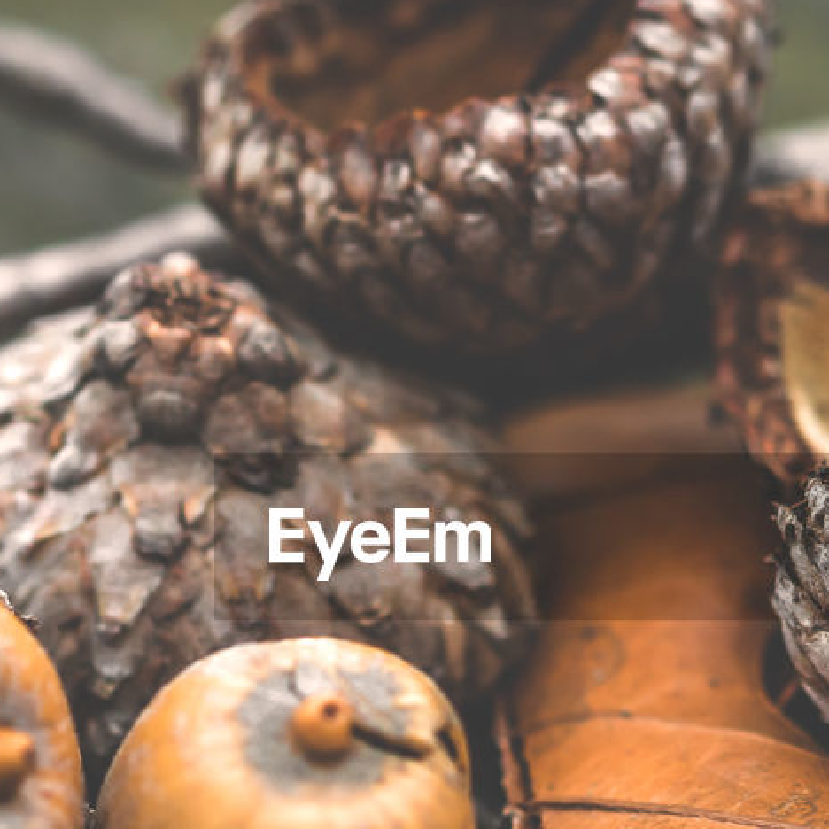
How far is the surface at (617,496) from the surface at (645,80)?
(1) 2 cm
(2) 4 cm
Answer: 1
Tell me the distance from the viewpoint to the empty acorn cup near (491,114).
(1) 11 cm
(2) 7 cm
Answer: 2
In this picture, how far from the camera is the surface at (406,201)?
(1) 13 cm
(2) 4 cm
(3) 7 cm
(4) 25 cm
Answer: 3
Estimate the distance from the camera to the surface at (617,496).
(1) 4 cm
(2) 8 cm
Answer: 2
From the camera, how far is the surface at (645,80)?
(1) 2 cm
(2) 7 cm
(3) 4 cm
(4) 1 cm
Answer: 2
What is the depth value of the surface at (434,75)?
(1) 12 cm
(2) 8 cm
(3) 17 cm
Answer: 2
